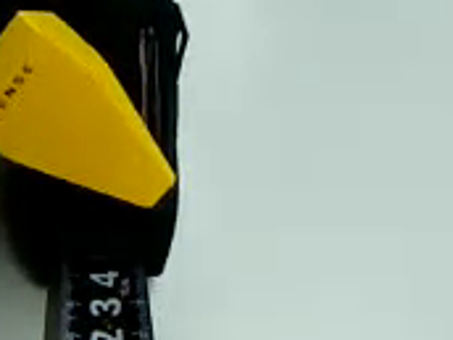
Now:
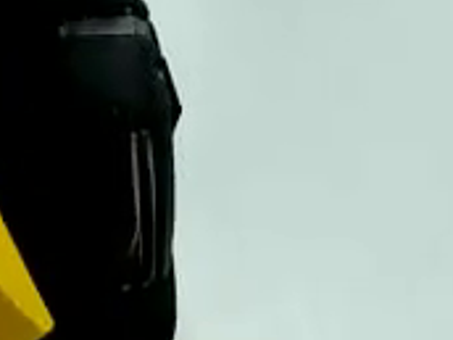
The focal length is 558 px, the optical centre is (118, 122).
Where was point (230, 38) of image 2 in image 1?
[265, 28]
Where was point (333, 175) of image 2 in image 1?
[351, 155]
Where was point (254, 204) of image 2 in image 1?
[273, 175]
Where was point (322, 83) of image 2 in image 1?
[349, 72]
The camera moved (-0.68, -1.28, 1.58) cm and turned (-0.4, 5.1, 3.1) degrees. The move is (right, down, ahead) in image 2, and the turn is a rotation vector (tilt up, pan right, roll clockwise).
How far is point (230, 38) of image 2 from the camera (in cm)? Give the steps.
In image 1: (265, 28)
Lens distortion: too large to triangulate
Depth by eye ≈ 27.7 cm
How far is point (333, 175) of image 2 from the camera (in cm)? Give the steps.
In image 1: (351, 155)
Lens distortion: too large to triangulate
Depth by eye ≈ 19.8 cm
